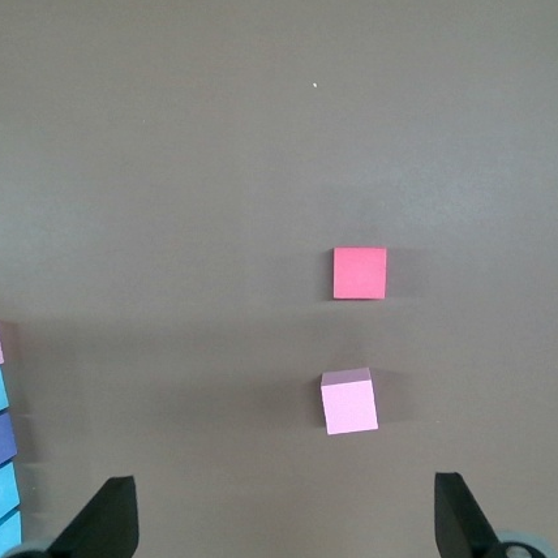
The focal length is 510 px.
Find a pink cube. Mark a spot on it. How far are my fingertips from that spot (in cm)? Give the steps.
Where the fingertips would meet: at (286, 483), depth ~ 16.4 cm
Pink cube: at (347, 389), depth ~ 59.4 cm
Ahead = object depth - fingertip depth = 59.4 - 16.4 = 43.0 cm
Right of the fingertips ~ 4.3 cm
Down from the fingertips ~ 4.6 cm
Distance = sqrt(ahead**2 + right**2 + down**2) = sqrt(43.0**2 + 4.3**2 + 4.6**2) = 43.5 cm
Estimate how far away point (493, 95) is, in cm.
60.6
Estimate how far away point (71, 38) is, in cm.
63.1
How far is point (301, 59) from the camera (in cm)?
61.6
